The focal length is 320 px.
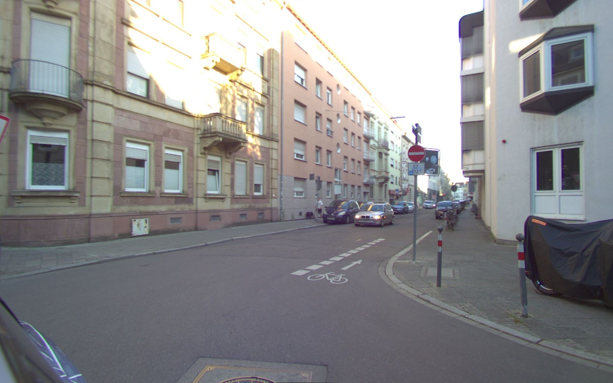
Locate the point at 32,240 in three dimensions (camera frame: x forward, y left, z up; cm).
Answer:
(933, 790, -144)

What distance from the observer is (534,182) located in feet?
32.2

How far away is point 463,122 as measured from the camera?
19513 millimetres

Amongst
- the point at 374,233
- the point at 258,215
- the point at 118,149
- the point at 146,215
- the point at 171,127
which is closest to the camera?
the point at 118,149

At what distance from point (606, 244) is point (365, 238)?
30.9 ft

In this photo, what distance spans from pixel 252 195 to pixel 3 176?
10801 mm

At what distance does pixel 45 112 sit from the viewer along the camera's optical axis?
9384 millimetres

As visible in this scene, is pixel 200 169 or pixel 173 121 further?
pixel 200 169

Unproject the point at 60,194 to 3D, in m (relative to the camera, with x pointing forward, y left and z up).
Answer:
(9.72, 7.37, -0.11)

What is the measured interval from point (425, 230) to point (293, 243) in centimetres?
1027

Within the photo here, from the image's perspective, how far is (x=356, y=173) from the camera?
34.6 m

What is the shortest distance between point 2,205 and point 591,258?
1373 centimetres

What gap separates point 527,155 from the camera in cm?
995

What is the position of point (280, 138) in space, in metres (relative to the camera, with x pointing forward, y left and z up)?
(20.95, 1.39, 3.35)

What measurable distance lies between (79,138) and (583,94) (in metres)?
14.9

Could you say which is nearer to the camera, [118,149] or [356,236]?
[118,149]

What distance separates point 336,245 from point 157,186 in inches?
296

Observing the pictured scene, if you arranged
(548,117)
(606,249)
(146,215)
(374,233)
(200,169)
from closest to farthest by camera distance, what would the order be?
(606,249)
(548,117)
(146,215)
(200,169)
(374,233)

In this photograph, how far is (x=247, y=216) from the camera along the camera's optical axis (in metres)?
17.8

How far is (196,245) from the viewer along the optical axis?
11218 mm

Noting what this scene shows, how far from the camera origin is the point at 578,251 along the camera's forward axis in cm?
465

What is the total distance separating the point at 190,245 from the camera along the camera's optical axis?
36.5ft
